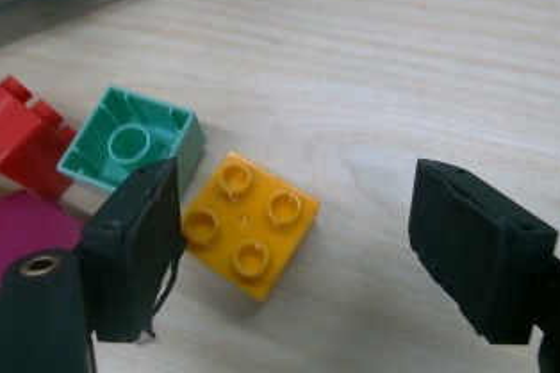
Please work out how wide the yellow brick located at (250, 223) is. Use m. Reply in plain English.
The physical width of the yellow brick located at (250, 223) comes out to 0.032 metres.
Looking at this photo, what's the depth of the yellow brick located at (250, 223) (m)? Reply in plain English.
The camera sees the yellow brick located at (250, 223) at a depth of 0.107 metres.
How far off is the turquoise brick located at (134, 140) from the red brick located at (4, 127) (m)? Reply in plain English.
Straight-line distance, the red brick located at (4, 127) to the turquoise brick located at (134, 140): 0.036 metres.
